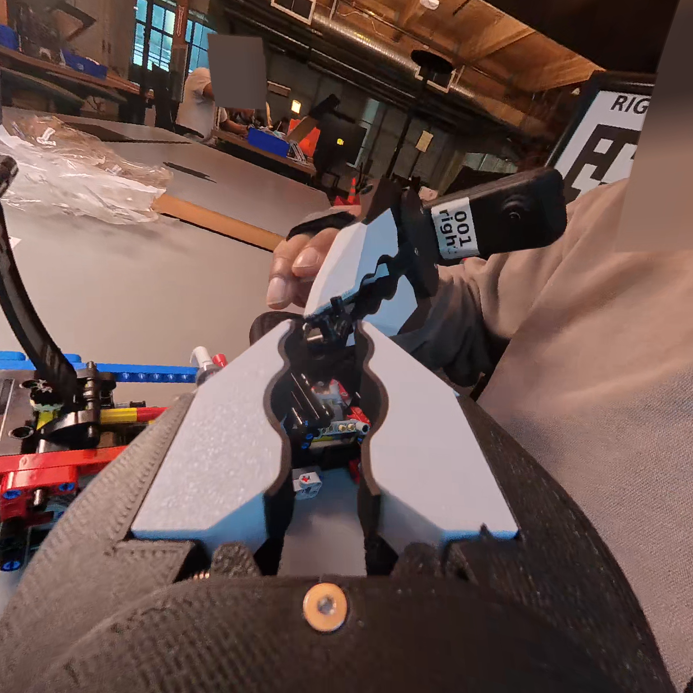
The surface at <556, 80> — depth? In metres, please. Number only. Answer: 5.121
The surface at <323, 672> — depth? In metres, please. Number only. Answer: 0.043
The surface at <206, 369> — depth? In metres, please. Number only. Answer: 0.197
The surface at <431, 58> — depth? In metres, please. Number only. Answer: 3.486
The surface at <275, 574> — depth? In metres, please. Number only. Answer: 0.180
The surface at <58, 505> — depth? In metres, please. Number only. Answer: 0.147
